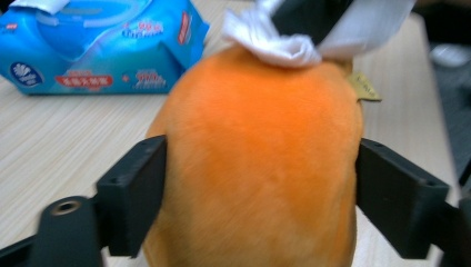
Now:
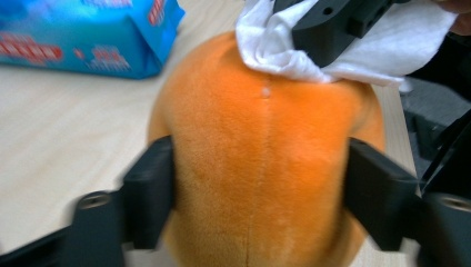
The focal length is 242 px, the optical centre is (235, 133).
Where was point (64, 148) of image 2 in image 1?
hidden
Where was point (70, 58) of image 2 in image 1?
[119, 83]
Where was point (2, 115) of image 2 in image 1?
[77, 136]
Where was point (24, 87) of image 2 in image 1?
[89, 111]
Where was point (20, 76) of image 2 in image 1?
[84, 102]
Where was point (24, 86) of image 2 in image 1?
[88, 110]
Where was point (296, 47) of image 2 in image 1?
moved
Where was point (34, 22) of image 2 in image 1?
[91, 59]
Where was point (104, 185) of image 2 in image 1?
hidden
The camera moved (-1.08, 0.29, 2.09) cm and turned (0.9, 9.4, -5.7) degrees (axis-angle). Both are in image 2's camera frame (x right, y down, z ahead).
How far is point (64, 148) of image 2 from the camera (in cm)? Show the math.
In image 1: hidden, so can't triangulate
Depth ≈ 17.2 cm
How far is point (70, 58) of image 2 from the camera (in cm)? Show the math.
In image 1: (119, 83)
Lens distortion: small
With the camera's turn undone = (119, 83) rotated by (-0.9, -9.4, 5.7) degrees = (72, 68)
Disparity in y = 68 - 58 = 10 px
Pixels from centre = 68 - 133 = -65 px
Depth = (focal length · move down - pixels from centre · move ahead) / disparity = (242 · 0.29 - (-65) · 2.09) / 10 = (70.18 - (-135.85)) / 10 = 206.03 / 10 = 20.6 cm
